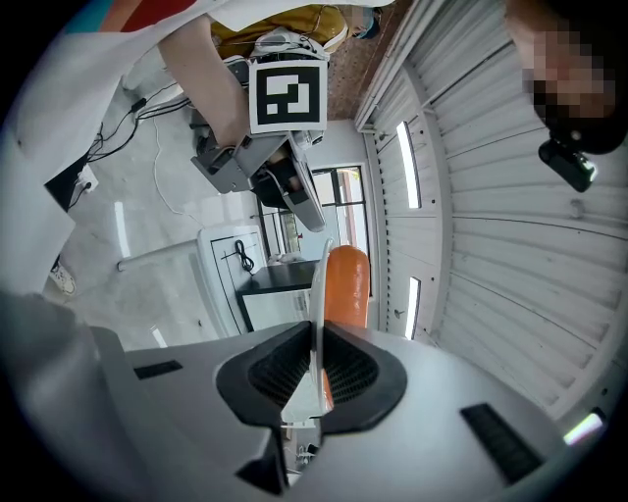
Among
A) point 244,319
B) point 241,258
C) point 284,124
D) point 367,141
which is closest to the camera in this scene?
point 284,124

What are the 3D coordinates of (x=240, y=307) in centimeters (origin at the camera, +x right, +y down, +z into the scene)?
(-31.0, 24.6, 55.8)

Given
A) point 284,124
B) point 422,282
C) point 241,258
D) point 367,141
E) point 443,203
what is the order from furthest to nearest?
point 367,141, point 422,282, point 443,203, point 241,258, point 284,124

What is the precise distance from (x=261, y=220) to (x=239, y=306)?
2563 millimetres

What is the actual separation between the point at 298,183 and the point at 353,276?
12.2 centimetres

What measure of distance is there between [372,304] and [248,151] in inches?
162.64

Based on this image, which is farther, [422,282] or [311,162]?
[311,162]

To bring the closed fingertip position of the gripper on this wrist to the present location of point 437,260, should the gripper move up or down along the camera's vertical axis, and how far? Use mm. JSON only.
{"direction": "down", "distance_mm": 88}

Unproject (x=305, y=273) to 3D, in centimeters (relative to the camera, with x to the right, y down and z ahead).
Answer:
(-4.2, 10.8, 65.1)

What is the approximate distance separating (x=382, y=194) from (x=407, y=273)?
1.761 m

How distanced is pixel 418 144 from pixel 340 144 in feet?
5.968

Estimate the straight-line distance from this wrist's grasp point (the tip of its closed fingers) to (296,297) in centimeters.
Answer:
68.5

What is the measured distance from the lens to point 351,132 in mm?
2839

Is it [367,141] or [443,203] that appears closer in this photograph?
[443,203]

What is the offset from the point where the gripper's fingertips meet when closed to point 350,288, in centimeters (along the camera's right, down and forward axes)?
(3.8, -1.8, 1.8)

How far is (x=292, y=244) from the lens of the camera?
3117 mm

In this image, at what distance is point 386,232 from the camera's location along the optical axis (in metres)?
3.173

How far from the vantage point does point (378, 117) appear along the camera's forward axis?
232.8cm

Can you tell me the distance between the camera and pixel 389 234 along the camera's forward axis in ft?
9.965

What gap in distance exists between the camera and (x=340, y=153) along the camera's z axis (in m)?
2.961

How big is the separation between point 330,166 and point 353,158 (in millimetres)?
570

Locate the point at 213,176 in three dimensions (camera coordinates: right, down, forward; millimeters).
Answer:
(-126, -89, 152)

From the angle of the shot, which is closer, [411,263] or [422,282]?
[422,282]

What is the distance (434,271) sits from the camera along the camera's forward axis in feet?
5.833

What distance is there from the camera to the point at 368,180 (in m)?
3.065

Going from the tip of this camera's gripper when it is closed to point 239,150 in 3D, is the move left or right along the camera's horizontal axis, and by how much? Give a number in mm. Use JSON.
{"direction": "left", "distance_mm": 68}

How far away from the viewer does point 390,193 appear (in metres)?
2.711
